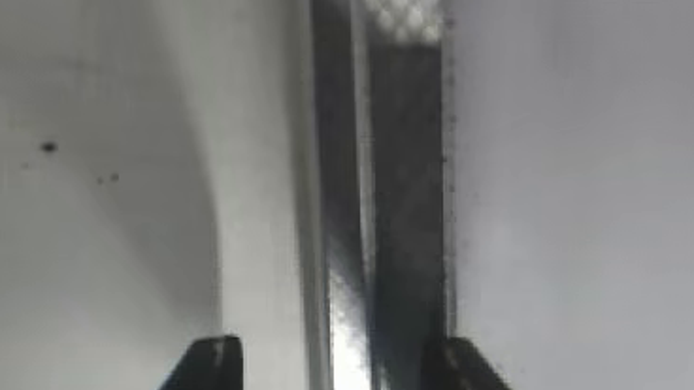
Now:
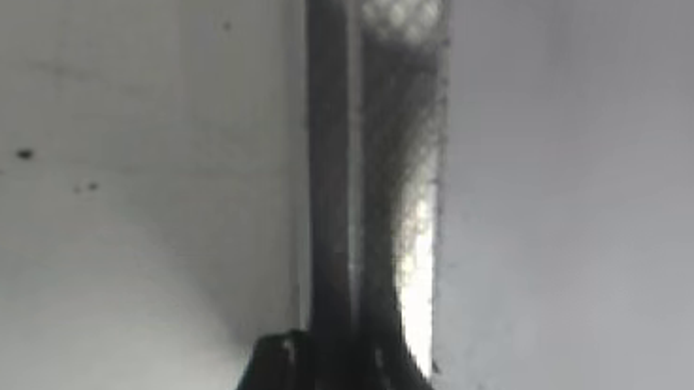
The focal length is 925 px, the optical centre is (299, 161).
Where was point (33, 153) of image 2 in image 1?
[55, 146]
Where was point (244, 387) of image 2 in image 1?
on the gripper
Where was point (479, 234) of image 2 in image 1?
[493, 218]
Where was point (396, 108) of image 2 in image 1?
[407, 94]
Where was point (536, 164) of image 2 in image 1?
[547, 148]
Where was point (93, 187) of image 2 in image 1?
[115, 177]
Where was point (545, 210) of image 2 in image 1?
[557, 192]
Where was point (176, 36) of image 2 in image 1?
[192, 29]
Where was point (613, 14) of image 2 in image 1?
out of view
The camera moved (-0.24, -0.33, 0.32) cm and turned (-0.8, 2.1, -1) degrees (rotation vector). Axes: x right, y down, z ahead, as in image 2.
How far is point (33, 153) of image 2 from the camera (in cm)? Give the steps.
Same point in image 1: (55, 146)
Lens distortion: small
Without the rotation = (55, 146) rotated by (0.8, -2.1, 1) degrees = (19, 128)
Parallax in y = 128 − 153 = -25 px
Pixels from centre = 128 − 161 = -33 px
Depth = (focal length × move down − pixels from centre × move ahead) / parallax = (925 × (-0.33) − (-33) × 0.32) / (-25) = (-305.25 − (-10.56)) / (-25) = -294.69 / (-25) = 11.8 cm
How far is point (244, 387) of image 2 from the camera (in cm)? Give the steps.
Same point in image 1: it moves with the camera, so can't triangulate
Estimated depth ≈ 10.1 cm
